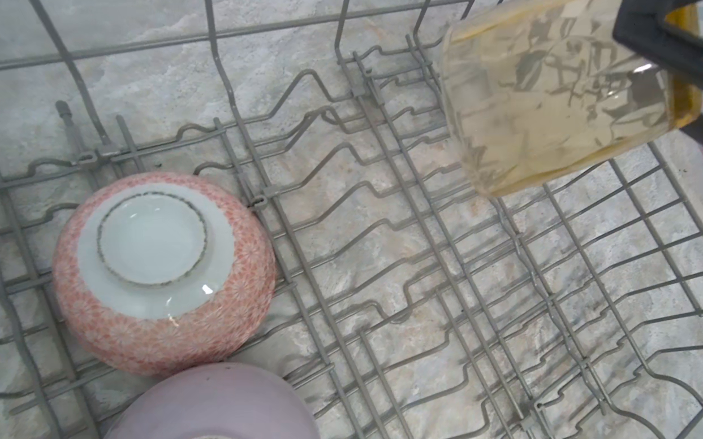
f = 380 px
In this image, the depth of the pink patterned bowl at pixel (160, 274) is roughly 19.8 centimeters.
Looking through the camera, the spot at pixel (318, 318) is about 27.1 centimeters away.
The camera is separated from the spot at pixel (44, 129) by 28.1 centimeters.
